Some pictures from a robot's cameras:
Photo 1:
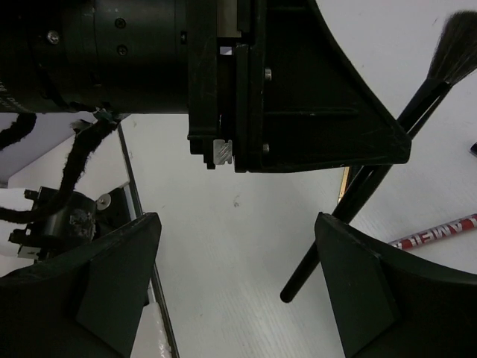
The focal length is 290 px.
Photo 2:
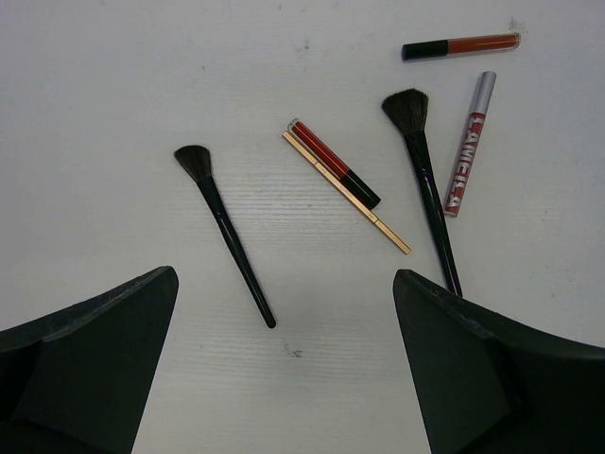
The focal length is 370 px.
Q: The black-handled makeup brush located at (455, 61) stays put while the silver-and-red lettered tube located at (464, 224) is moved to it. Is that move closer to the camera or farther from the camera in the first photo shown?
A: closer
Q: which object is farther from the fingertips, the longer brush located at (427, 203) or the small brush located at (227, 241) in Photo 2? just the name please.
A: longer brush
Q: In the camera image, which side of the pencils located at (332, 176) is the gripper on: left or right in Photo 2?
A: left
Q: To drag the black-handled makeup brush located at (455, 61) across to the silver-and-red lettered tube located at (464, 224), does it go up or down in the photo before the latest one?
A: down
